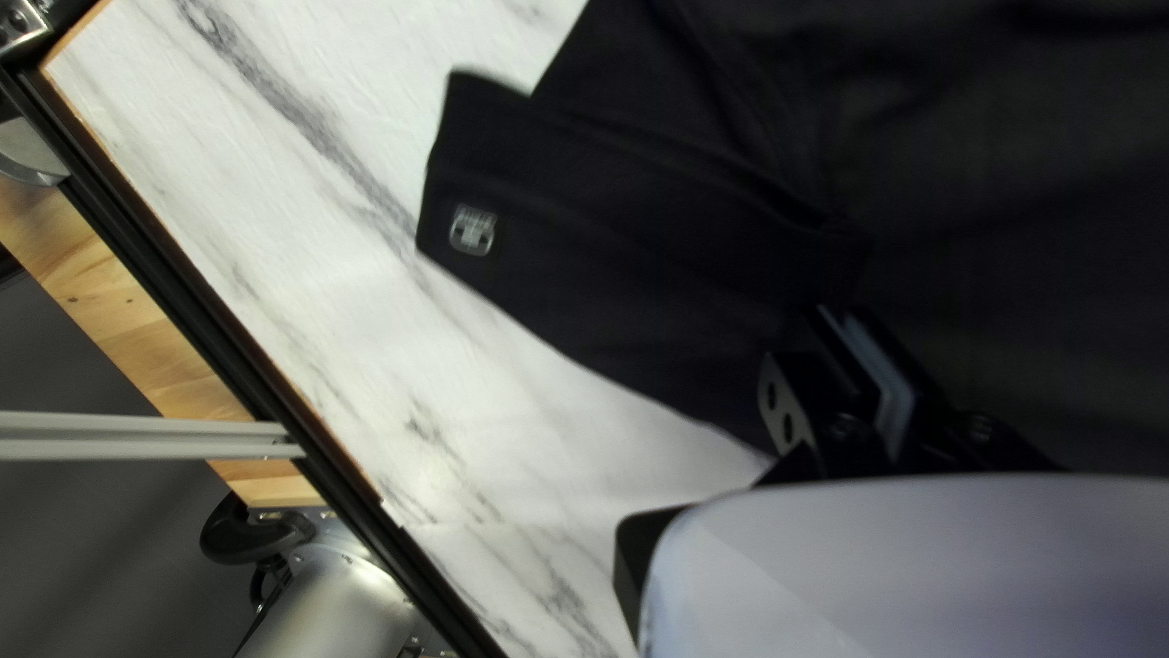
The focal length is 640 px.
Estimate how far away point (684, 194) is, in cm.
20.3
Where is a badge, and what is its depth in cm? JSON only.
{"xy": [473, 230], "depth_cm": 24.4}
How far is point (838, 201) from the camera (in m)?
0.187
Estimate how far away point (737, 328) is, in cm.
22.0
